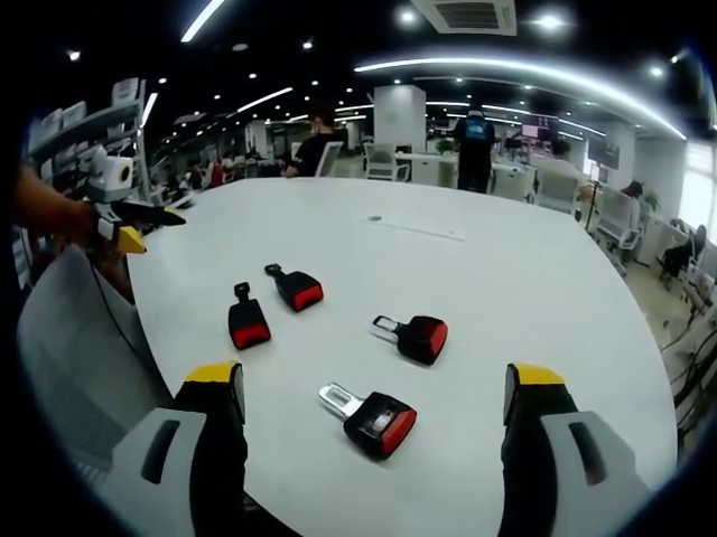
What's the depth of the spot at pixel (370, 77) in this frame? Approx. 4342 mm.
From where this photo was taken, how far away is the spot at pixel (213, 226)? Approx. 726 mm.
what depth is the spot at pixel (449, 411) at Approx. 187 mm.
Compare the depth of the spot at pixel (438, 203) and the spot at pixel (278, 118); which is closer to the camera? The spot at pixel (438, 203).
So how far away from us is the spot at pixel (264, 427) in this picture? Approx. 172 mm.
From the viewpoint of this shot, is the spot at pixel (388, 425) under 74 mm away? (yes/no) No.
